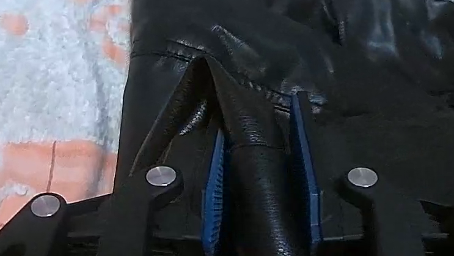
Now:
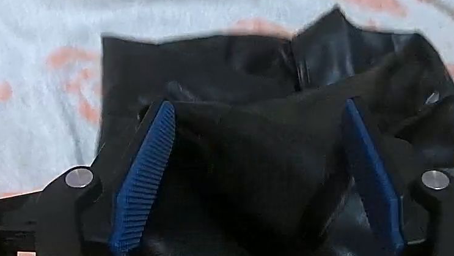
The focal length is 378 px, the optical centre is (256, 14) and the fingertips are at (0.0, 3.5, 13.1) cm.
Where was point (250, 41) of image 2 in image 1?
out of view
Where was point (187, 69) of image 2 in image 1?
[229, 11]
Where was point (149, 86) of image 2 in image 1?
[187, 27]
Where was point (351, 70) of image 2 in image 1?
[391, 30]
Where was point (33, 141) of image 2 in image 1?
[49, 82]
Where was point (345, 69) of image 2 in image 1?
[386, 28]
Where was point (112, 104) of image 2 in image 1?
[143, 44]
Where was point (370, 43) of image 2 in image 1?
[405, 6]
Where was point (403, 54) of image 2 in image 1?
[436, 22]
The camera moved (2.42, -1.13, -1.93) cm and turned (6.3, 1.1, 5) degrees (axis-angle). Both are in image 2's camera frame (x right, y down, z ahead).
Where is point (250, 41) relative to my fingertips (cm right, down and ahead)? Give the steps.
In image 1: out of view, so can't triangulate
Estimated depth ≈ 28.5 cm
Right of the camera = (x - centre x) * depth / focal length = (250 - 256) * 28.5 / 378 = -0.5 cm
Down from the camera = (y - centre y) * depth / focal length = (41 - 14) * 28.5 / 378 = 2.0 cm
Offset = (right, down, depth) - fingertips = (-0.5, 2.0, 28.5) - (0.0, 3.5, 13.1) = (-0.5, -1.5, 15.4) cm
Between the fingers? no
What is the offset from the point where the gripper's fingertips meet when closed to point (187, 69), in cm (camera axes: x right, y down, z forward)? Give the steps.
In image 1: (229, 11)
Lens distortion: small
Without the rotation = (229, 11) rotated by (-6.3, -1.1, -5) degrees = (223, 55)
Shift in x = 223 - 187 = 36 px
Pixels from centre = 223 - 256 = -33 px
Depth = (focal length * move right - pixels from centre * move ahead) / shift = (378 * 2.42 - (-33) * (-1.93)) / 36 = (914.76 - 63.69) / 36 = 851.07 / 36 = 23.6 cm
Right of the camera = (x - centre x) * depth / focal length = (187 - 256) * 23.6 / 378 = -4.3 cm
Down from the camera = (y - centre y) * depth / focal length = (69 - 14) * 23.6 / 378 = 3.4 cm
Offset = (right, down, depth) - fingertips = (-4.3, 3.4, 23.6) - (0.0, 3.5, 13.1) = (-4.3, -0.1, 10.5) cm
Between the fingers? no
